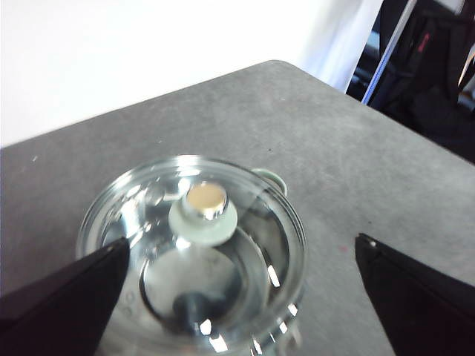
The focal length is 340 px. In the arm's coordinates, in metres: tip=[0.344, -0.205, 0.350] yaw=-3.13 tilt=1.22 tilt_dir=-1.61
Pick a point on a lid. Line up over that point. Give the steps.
Lid: at (215, 235)
Spot straight below the gripper: below the image
Error right in the image ~ -0.006 m
Error up in the image ~ 0.134 m
Image right, in the arm's axes = (cos(yaw), sin(yaw)) = (cos(-3.13), sin(-3.13)) = (-1.000, -0.012)
Image up, in the arm's axes = (-sin(yaw), cos(yaw)) = (0.012, -1.000)
Move = error right * image right + error up * image up = -0.006 * (-1.000, -0.012) + 0.134 * (0.012, -1.000) = (0.008, -0.134) m
Target = tip + move = (0.344, -0.205) + (0.008, -0.134) = (0.352, -0.339) m
Length of the move = sqrt(0.008**2 + (-0.134)**2) = 0.134 m
Already lined up (within 0.02 m)? 0.134 >= 0.02, so no
